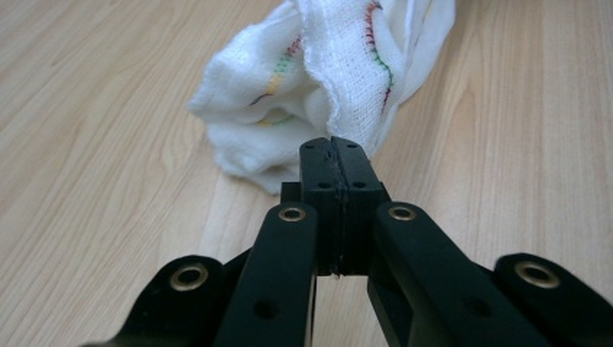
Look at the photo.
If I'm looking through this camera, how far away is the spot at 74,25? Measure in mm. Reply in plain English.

The spot at 74,25 appears at a camera distance of 263 millimetres.

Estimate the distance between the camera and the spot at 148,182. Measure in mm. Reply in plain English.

The camera sees the spot at 148,182 at a depth of 178 millimetres.

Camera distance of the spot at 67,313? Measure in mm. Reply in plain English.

In camera coordinates, the spot at 67,313 has a depth of 148 millimetres.

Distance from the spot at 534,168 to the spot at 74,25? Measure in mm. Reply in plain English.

Going straight from the spot at 74,25 to the spot at 534,168 covers 350 millimetres.

